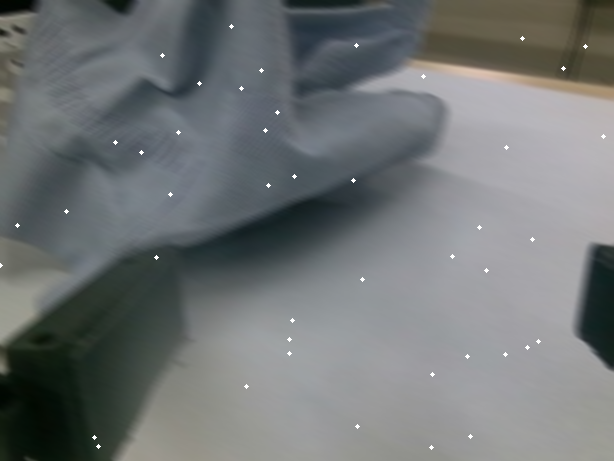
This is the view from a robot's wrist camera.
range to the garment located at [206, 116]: 20.0 cm
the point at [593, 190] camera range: 23.7 cm
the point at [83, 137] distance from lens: 20.2 cm
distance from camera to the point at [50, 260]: 24.4 cm
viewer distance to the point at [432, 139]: 23.6 cm
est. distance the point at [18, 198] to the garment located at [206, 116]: 10.1 cm
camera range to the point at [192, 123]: 20.3 cm
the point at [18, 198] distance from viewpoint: 21.4 cm
